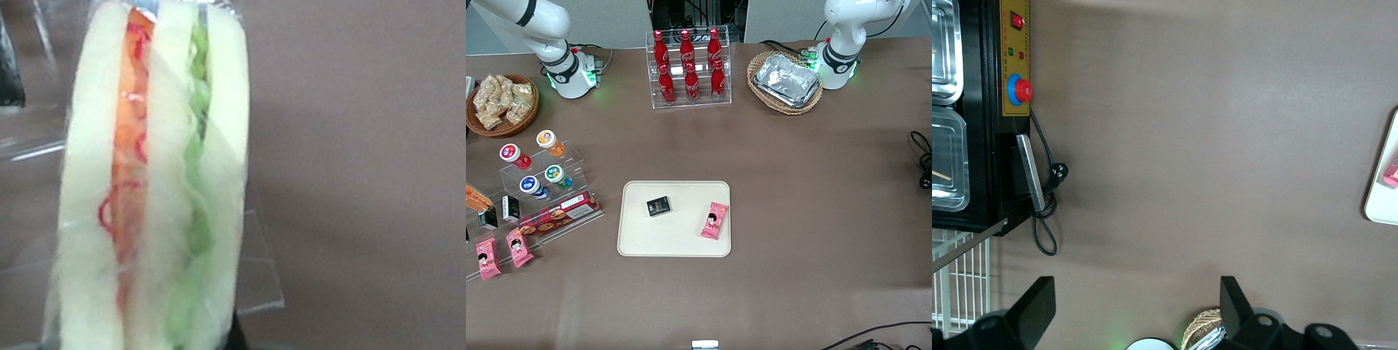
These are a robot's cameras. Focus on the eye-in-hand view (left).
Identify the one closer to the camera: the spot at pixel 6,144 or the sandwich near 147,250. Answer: sandwich near 147,250
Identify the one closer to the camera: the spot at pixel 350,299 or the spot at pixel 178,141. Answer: spot at pixel 178,141
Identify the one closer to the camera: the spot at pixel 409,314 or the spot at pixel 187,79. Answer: spot at pixel 187,79
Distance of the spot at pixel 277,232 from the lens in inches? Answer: 14.2
